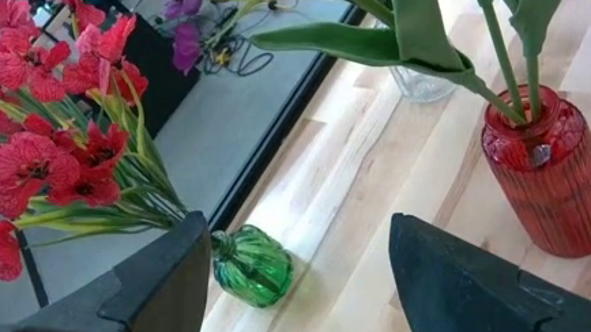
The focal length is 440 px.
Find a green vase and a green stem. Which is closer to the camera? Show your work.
Green vase: pixel (252, 266), depth ≈ 41.0 cm
Green stem: pixel (509, 80), depth ≈ 22.5 cm
Comparison: 22.5 < 41.0
Closer to the camera: green stem
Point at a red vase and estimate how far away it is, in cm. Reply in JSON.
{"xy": [544, 158], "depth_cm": 22.8}
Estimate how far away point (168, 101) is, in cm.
283.3
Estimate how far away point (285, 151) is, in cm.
54.6
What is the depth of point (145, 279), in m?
0.071
